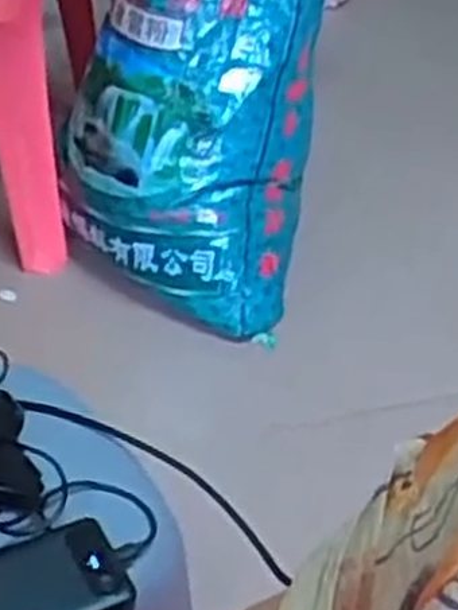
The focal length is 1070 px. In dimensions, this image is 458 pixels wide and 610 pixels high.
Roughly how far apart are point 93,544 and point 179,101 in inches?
22.11

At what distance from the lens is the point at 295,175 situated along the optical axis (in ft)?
4.045

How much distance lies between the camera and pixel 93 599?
0.669 m

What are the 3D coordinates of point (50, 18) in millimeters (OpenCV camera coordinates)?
(-257, -409, 1552)

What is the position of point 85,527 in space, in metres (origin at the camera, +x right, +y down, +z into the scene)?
(-0.095, 0.148, 0.701)

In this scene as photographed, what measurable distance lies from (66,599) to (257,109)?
633mm

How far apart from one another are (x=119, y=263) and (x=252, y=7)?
325mm

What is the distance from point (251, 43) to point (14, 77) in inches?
10.16

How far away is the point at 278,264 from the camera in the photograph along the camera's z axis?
48.30 inches

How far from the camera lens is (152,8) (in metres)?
1.068

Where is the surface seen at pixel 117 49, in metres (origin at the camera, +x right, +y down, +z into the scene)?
(-0.116, -0.264, 1.126)

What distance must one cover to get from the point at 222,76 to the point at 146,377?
1.002 metres

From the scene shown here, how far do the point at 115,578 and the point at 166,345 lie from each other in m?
1.337

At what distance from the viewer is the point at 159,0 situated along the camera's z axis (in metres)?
1.057

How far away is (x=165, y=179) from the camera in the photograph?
1160mm

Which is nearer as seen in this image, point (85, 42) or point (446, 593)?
point (446, 593)

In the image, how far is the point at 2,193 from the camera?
4.275ft

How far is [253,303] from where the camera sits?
1228 millimetres

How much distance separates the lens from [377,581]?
320 millimetres
